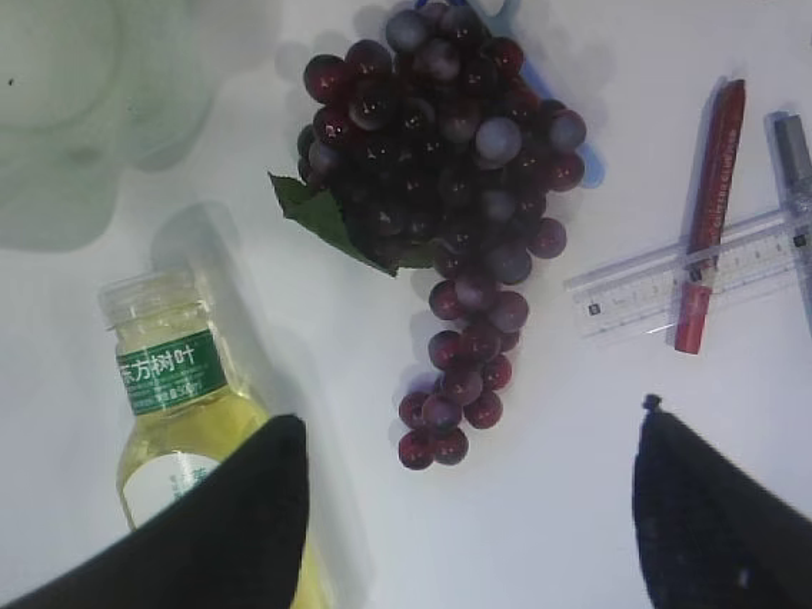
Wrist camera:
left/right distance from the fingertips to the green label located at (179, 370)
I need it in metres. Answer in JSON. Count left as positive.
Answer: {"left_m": 0.125}
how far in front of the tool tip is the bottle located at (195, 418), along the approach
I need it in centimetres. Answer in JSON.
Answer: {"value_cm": 16.1}
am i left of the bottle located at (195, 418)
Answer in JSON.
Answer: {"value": false}
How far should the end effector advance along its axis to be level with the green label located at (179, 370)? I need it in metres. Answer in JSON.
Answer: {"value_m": 0.171}
